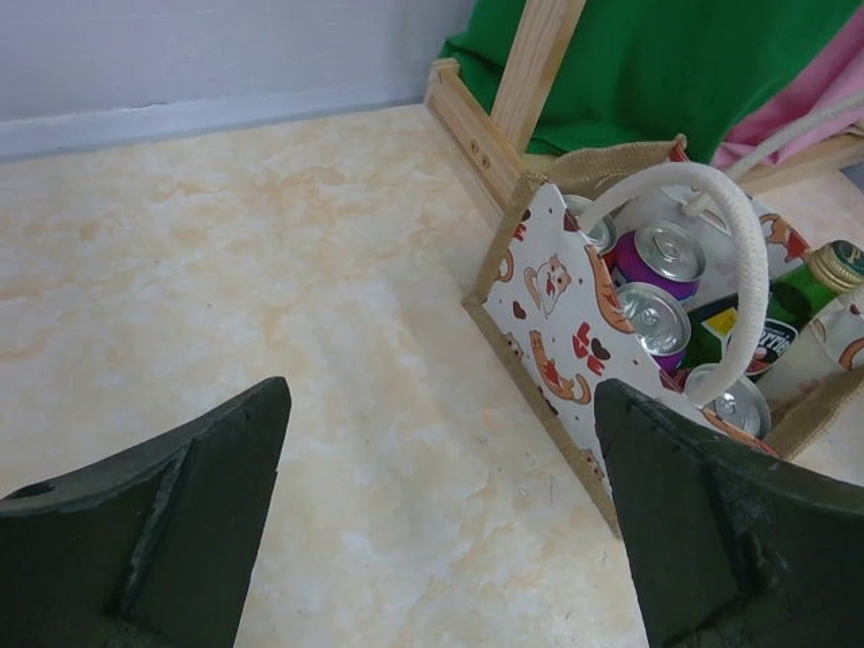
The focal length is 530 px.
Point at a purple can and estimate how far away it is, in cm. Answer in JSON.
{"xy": [658, 255], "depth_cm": 35.9}
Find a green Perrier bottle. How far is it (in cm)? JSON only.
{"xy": [832, 270], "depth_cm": 28.1}
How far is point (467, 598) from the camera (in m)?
0.33
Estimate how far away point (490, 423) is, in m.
0.39
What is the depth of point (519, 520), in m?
0.36
